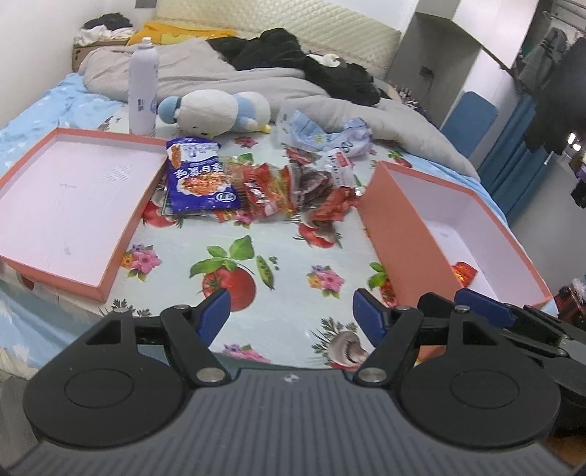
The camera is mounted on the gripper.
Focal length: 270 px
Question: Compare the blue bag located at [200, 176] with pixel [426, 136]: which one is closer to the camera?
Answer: The blue bag located at [200, 176].

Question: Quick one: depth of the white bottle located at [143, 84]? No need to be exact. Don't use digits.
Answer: Sixteen inches.

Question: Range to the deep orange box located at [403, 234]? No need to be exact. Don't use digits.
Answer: Sixteen inches.

